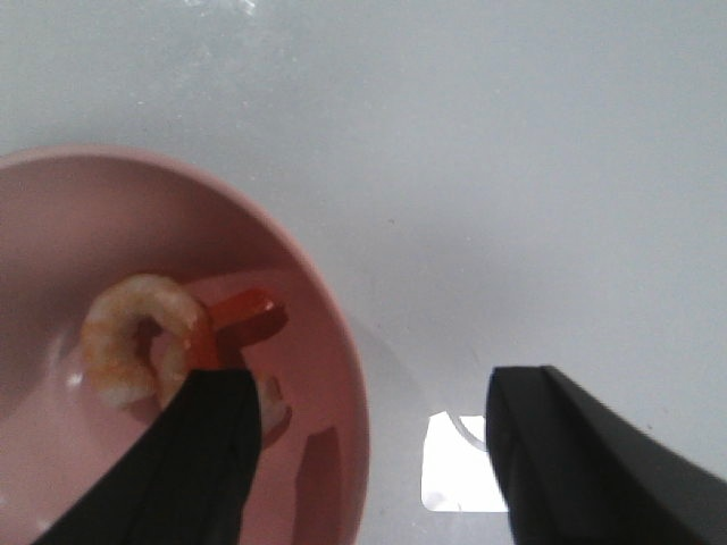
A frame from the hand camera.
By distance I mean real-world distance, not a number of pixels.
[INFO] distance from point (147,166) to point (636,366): 163mm
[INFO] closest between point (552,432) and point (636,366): point (552,432)
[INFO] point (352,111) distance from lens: 191mm
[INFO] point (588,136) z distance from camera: 191mm
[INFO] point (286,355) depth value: 173mm
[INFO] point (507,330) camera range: 188mm
